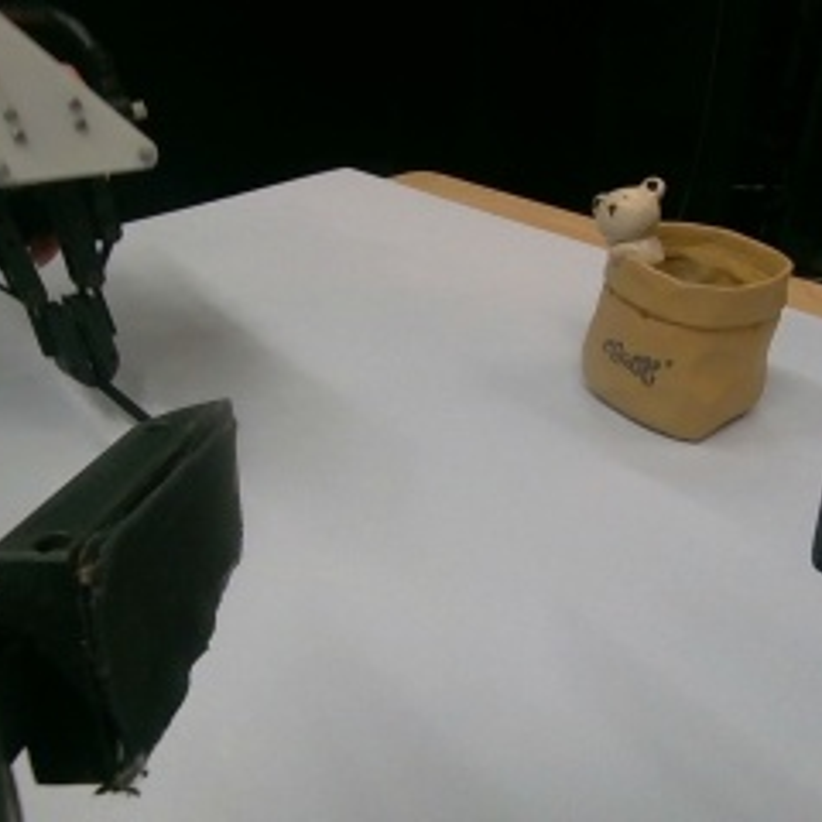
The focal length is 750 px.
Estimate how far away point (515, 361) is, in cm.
40.3
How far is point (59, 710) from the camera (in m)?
0.067
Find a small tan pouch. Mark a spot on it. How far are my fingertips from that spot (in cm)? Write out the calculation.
Where the fingertips would meet: pixel (513, 453), depth ~ 11.2 cm
Small tan pouch: pixel (683, 320), depth ~ 30.9 cm
Forward = object depth - fingertip depth = 30.9 - 11.2 = 19.7 cm
Right of the fingertips ~ 8.6 cm
Down from the fingertips ~ -4.4 cm
Distance = sqrt(forward**2 + right**2 + down**2) = sqrt(19.7**2 + 8.6**2 + (-4.4)**2) = 21.9 cm
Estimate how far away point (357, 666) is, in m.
0.242
